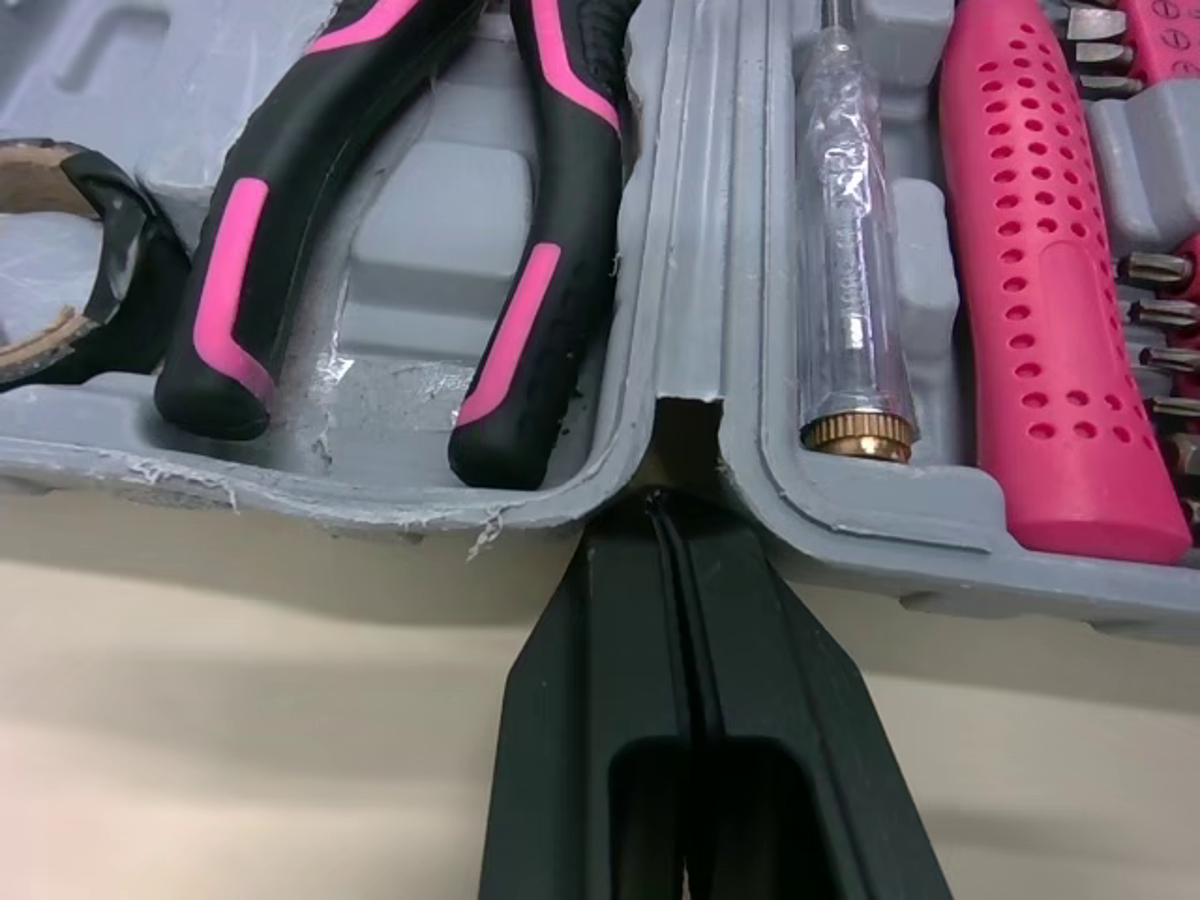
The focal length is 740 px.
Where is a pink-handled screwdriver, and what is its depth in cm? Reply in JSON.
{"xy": [1049, 280], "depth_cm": 9.7}
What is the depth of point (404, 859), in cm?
8.2
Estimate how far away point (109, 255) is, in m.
0.098
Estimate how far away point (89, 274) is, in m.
0.100
